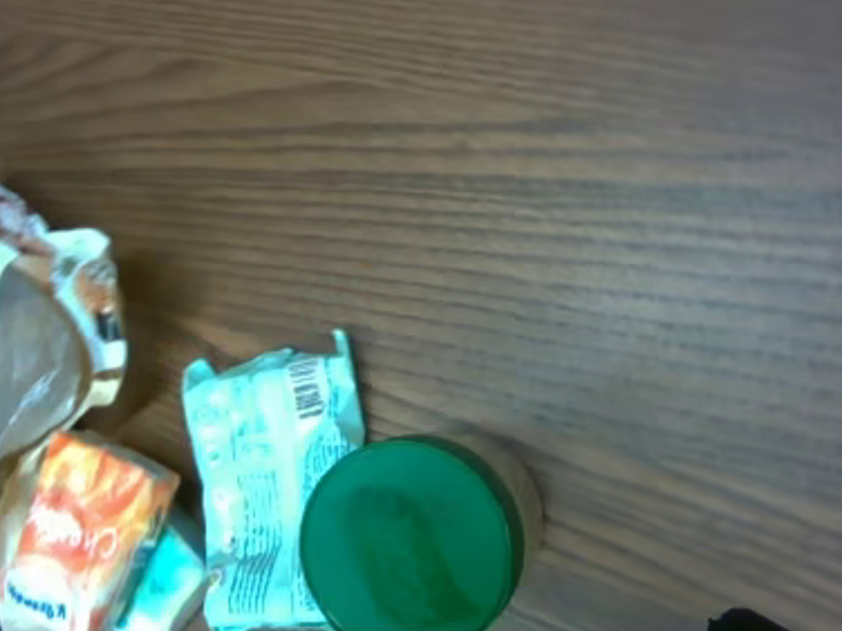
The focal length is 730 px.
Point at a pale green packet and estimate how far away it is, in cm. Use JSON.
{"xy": [274, 412], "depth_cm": 29.9}
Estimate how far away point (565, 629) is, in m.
0.276
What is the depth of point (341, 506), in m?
0.220
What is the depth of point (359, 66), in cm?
31.5
